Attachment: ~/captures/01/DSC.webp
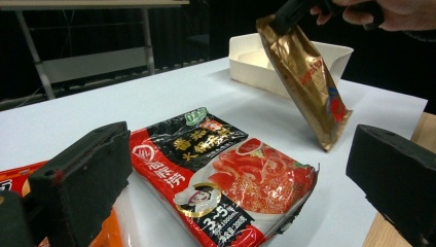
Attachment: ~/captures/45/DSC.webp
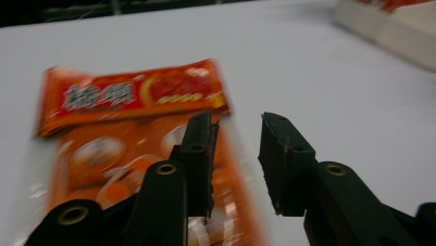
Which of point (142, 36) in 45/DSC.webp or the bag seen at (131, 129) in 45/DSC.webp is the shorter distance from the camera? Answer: the bag seen at (131, 129) in 45/DSC.webp
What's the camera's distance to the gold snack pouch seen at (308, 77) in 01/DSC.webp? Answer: 285 mm
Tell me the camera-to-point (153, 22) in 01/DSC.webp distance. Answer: 2226 mm
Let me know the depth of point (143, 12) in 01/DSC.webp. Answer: 1618 mm
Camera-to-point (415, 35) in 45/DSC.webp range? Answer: 368 mm
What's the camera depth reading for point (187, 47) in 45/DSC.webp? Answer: 356 mm
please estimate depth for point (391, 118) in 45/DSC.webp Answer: 284 mm
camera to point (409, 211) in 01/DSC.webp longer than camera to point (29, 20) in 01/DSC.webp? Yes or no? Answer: no
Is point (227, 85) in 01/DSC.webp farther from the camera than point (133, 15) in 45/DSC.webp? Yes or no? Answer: yes
